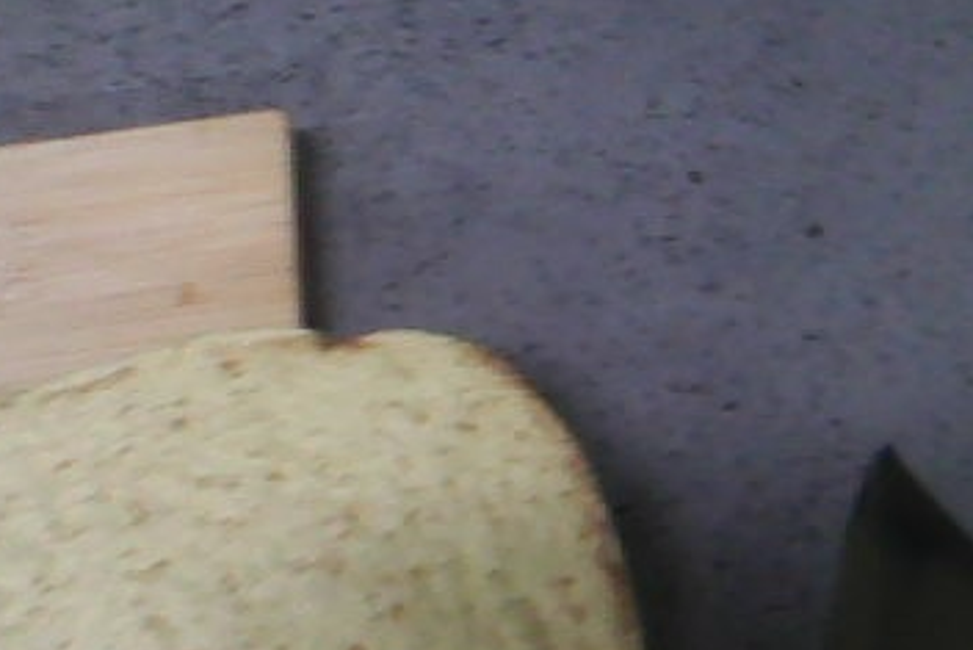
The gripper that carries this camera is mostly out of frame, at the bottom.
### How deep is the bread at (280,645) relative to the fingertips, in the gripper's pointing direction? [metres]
~0.098 metres

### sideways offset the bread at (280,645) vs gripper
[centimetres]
1.6 centimetres left

